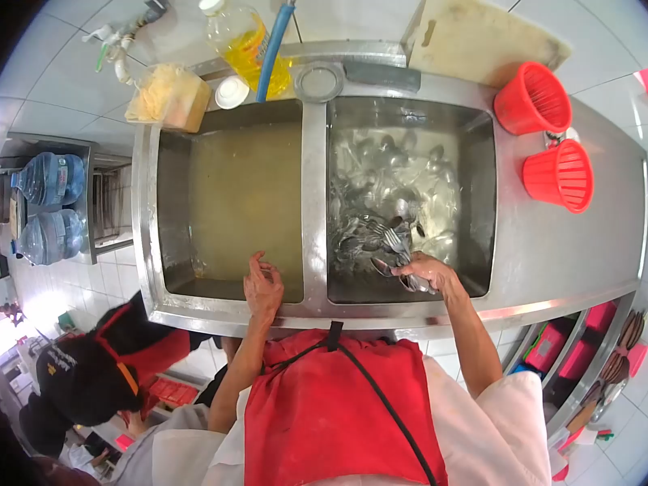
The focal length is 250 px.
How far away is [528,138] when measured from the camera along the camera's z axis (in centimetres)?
43.3

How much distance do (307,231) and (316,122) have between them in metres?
0.231

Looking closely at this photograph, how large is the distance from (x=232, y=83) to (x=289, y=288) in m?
0.549

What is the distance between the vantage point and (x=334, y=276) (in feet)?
2.167

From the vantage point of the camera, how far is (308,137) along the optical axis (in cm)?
48.4

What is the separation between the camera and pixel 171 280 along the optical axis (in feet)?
1.948

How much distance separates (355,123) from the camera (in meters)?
0.657

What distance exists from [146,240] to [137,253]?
0.052 metres

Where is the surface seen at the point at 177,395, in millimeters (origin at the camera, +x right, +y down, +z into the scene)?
(-1028, 1034, 1243)

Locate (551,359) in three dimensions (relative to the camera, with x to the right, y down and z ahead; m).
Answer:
(1.517, 0.802, 0.999)

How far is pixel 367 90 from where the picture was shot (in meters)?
0.467

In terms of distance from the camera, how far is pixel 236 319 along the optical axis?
1.816ft

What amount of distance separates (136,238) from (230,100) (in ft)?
1.412

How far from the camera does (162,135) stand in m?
0.518

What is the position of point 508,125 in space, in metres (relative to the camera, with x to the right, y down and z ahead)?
(0.420, -0.277, 0.408)

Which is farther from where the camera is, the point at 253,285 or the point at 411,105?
the point at 411,105

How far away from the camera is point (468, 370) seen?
0.356 metres

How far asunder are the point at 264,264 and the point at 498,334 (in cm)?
170.4

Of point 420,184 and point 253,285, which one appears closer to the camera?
point 253,285

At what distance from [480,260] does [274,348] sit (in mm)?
559
